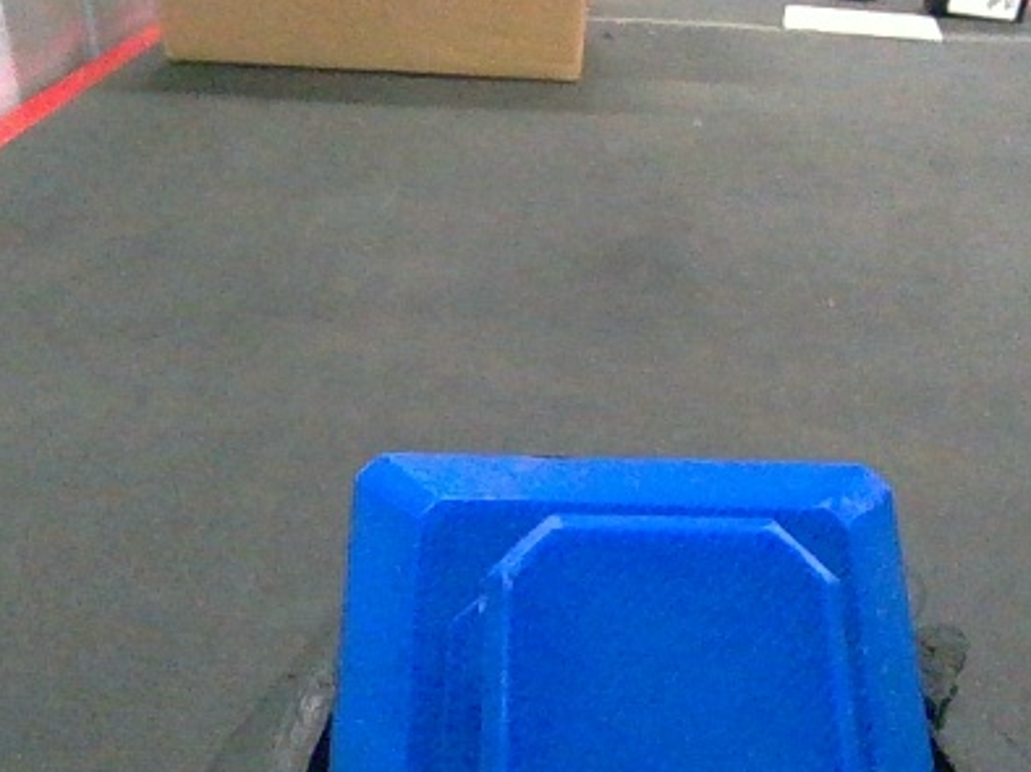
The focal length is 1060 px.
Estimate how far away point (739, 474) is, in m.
0.082
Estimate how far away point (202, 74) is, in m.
1.140
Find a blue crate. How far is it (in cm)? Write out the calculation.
Location: (634, 768)
Opposite edges: (333, 739), (927, 739)
Size in pixels = 927 - 333 = 594 px
Actual size ≈ 4.3 cm
Distance from the camera = focal length × actual size / size in pixels = 1060 × 4.3 / 594 = 7.7 cm
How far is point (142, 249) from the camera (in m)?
0.733
